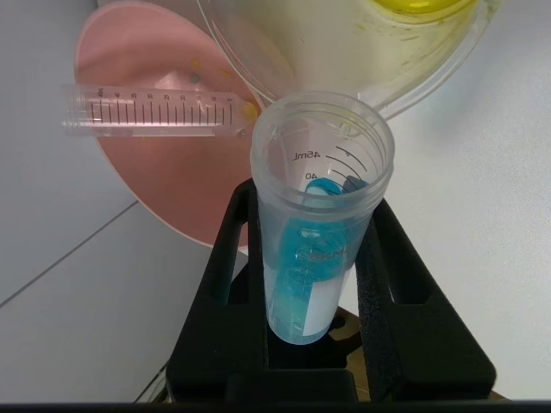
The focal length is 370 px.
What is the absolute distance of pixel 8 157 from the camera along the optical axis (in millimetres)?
267

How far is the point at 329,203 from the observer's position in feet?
0.29

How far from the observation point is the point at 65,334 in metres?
0.40

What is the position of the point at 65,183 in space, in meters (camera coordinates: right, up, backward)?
(-0.183, 0.020, -0.321)

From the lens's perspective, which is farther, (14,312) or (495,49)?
(14,312)

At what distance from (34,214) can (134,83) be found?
0.505 feet

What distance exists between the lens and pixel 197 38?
8.86 inches

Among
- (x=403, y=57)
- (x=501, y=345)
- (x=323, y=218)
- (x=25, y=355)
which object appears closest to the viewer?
(x=323, y=218)

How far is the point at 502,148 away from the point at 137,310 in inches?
18.75

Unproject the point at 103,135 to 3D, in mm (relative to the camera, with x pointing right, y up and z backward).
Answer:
(-102, 42, -218)

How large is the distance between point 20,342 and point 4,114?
220 millimetres

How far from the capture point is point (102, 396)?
0.51m

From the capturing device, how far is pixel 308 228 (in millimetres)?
96

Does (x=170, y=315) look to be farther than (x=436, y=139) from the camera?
Yes

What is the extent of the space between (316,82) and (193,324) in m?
0.19

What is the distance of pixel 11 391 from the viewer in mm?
359

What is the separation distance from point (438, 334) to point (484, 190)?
6.61 inches

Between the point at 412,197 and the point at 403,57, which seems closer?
the point at 403,57

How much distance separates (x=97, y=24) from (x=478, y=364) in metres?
0.21

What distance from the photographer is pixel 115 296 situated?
1.478 ft

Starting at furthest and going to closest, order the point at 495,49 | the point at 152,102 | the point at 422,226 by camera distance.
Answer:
the point at 422,226, the point at 152,102, the point at 495,49

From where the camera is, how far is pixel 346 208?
0.09 meters

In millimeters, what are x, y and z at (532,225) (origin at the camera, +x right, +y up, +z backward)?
(145, -10, -207)
